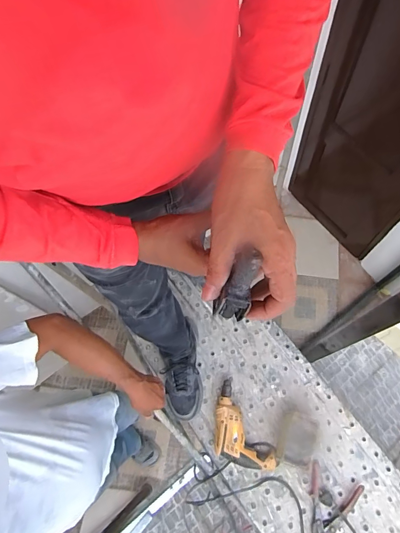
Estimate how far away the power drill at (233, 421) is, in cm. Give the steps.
Opposite edges: (222, 383), (275, 468)
True size ≈ 29.9 cm
Size in pixels = √((275 - 222)² + (468 - 383)²) = 100 px
Focal length ≈ 350 px
Distance = focal length × true size / size in pixels = 350 × 29.9 / 100 = 104.7 cm
